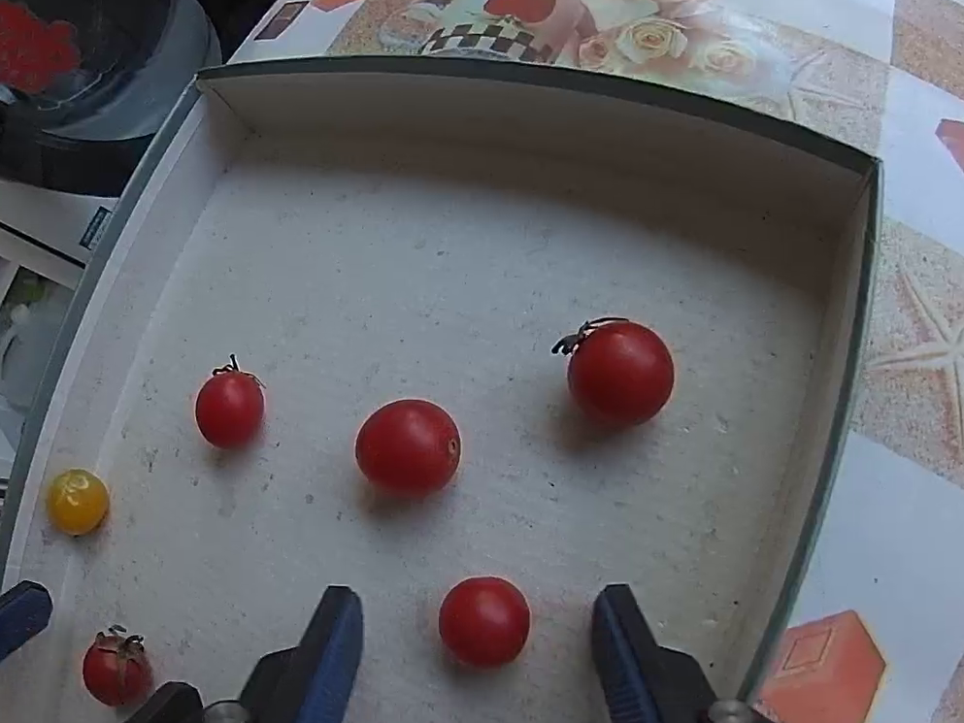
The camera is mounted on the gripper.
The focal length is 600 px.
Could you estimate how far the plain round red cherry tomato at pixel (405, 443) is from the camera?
Roughly 12.7 cm from the viewpoint.
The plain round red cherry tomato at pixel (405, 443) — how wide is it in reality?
About 2.4 cm, judging by the image.
